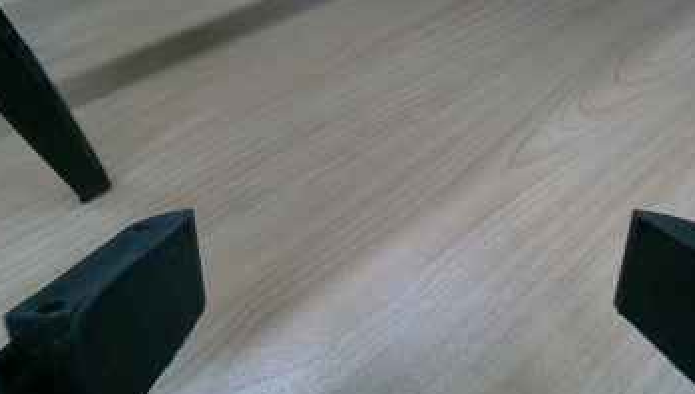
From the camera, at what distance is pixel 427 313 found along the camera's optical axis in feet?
0.42

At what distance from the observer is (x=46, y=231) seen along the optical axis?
17.5 centimetres

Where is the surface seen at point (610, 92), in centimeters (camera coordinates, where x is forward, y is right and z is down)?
(18.5, 11.6, -4.6)

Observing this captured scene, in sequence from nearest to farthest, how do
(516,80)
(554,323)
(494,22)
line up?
1. (554,323)
2. (516,80)
3. (494,22)

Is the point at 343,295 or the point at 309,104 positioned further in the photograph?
the point at 309,104

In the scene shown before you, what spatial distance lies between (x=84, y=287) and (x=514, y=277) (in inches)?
4.45

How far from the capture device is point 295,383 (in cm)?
12.0

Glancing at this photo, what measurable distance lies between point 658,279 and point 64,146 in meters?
0.19

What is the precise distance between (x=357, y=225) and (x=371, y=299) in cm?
3.0

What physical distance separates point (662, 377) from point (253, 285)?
0.389 feet

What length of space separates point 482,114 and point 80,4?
13.15 inches

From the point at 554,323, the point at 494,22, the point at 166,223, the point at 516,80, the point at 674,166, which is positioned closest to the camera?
the point at 166,223

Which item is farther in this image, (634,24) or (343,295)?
(634,24)

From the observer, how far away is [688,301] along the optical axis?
70mm

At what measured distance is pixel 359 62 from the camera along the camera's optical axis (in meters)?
0.23

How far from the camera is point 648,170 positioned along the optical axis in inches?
6.01

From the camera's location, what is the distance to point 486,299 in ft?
0.42

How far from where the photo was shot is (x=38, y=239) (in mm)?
173

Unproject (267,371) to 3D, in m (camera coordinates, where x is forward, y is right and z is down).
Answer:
(0.123, -0.023, 0.050)

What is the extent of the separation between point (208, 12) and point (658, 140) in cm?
28.1

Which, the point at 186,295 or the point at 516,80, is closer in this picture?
the point at 186,295

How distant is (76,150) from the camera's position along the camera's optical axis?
0.17 meters

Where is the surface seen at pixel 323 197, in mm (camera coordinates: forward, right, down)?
(167, -9, 0)
